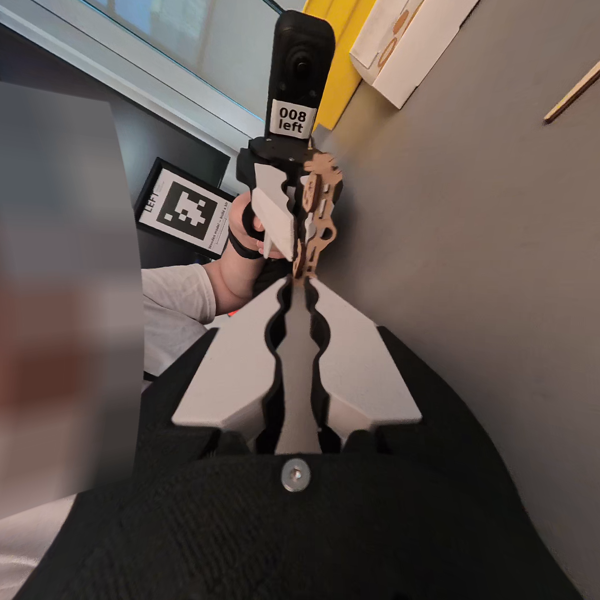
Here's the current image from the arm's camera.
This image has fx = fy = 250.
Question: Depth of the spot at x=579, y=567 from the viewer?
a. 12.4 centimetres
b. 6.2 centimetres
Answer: b. 6.2 centimetres

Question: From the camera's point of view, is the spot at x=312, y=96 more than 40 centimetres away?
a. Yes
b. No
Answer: b. No

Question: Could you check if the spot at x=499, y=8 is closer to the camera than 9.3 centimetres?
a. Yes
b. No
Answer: b. No

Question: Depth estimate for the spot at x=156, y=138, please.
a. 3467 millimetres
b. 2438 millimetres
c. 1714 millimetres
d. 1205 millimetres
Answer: d. 1205 millimetres

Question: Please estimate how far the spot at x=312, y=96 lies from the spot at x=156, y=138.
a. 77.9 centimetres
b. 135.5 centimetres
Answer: b. 135.5 centimetres

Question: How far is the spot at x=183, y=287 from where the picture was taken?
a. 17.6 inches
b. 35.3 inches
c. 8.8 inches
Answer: a. 17.6 inches

